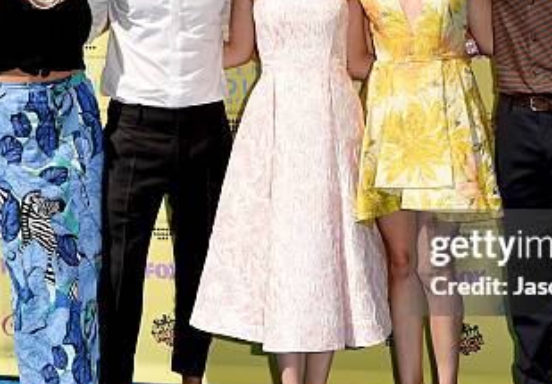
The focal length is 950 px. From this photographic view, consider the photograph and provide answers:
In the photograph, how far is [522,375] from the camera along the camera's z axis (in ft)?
12.6

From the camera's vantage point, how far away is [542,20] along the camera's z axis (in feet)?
10.4

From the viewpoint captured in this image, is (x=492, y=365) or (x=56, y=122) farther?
(x=492, y=365)

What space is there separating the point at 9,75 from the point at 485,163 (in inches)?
63.0

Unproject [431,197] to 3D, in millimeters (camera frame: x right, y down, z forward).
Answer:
(515, 17, 3131)

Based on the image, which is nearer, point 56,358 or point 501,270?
point 56,358

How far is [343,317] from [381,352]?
44.5 inches

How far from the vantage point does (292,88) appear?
3213 millimetres

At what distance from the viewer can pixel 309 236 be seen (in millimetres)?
3171

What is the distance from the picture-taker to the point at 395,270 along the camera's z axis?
3359mm

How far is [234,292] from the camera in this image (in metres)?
3.31

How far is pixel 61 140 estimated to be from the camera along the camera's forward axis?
311cm

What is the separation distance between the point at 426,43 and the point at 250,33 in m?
0.65

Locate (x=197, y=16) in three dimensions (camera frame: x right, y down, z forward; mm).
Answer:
(-274, -611, 3294)

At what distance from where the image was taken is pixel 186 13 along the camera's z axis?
3279 mm

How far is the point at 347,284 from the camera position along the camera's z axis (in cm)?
326

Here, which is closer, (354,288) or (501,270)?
(354,288)

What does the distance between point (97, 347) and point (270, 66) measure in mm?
1125

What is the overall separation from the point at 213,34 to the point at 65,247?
90cm

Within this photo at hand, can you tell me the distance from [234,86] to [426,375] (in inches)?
61.8

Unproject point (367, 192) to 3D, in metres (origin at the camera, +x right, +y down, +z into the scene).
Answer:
(0.31, 0.00, 3.20)
